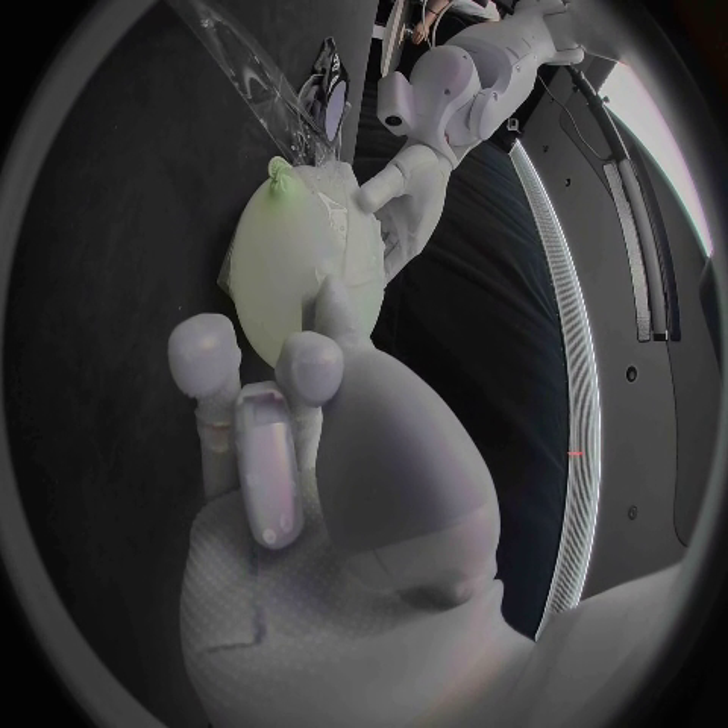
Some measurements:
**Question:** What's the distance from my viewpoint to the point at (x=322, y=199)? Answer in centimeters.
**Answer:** Estimated at 12.8 centimeters.

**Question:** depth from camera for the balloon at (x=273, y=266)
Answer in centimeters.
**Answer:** The balloon at (x=273, y=266) sits about 12.6 centimeters away.

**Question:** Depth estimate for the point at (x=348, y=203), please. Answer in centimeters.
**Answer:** Around 14.2 centimeters.

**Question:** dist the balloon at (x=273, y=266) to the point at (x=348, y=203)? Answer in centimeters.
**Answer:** Close to 7.0 centimeters.

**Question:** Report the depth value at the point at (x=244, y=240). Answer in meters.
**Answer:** Roughly 0.126 meters from the viewpoint.

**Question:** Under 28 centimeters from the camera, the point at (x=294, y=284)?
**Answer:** yes

